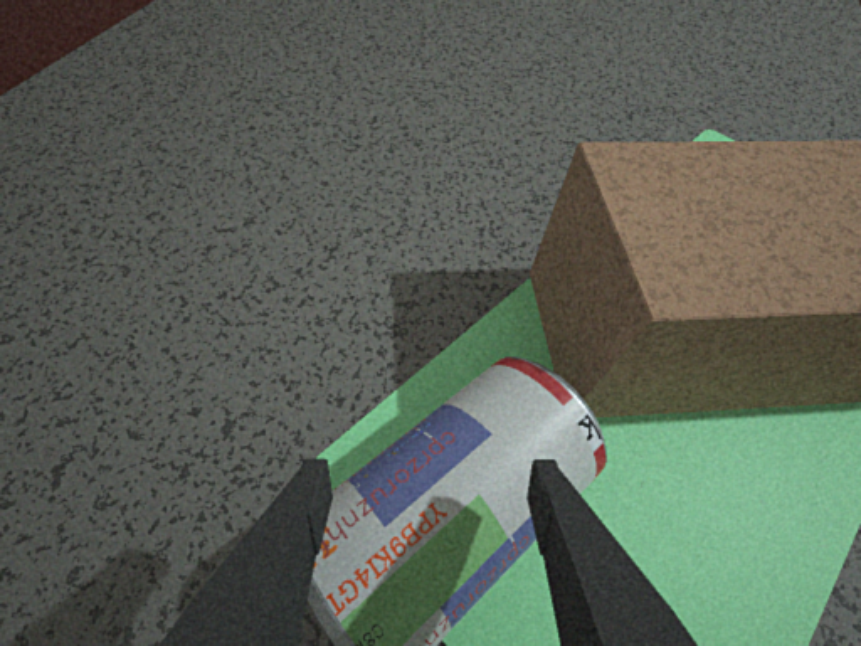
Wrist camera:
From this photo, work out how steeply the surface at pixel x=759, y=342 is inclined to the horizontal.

90 degrees

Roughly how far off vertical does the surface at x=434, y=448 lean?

62 degrees

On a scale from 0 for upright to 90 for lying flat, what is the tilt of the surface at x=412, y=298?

90 degrees

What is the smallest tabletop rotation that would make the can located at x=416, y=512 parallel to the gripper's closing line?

40 degrees

